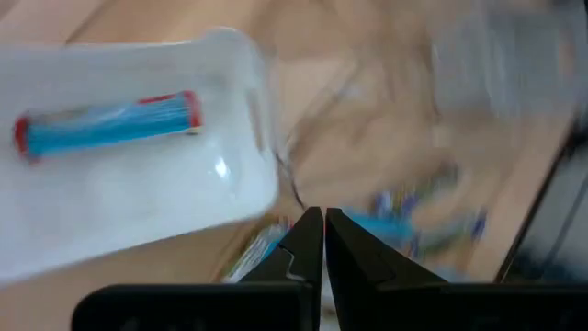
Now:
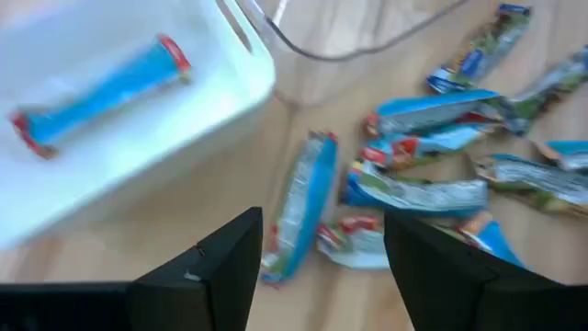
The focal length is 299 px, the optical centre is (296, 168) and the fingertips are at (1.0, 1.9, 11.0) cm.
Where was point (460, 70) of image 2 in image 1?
[400, 199]
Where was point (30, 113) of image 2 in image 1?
[35, 124]
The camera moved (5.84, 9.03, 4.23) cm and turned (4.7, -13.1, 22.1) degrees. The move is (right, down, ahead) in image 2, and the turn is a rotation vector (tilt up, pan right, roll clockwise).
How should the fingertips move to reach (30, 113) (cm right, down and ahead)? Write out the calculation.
In image 1: (35, 124)
Lens distortion: small
With the camera's turn undone = (35, 124) rotated by (-4.7, 13.1, -22.1) degrees = (141, 228)
Disparity in y = 228 - 113 = 115 px
Pixels from centre = 228 - 168 = 60 px
Depth = (focal length * move down - pixels from centre * move ahead) / disparity = (299 * 9.03 - 60 * 4.23) / 115 = (2699.97 - 253.8) / 115 = 2446.17 / 115 = 21.3 cm
Right of the camera: about -19.2 cm
Down from the camera: about -4.0 cm
From the fingertips = (right, down, depth) - fingertips = (-19.2, -4.0, 21.3) - (1.0, 1.9, 11.0) = (-20.2, -5.9, 10.3) cm
Between the fingers? no
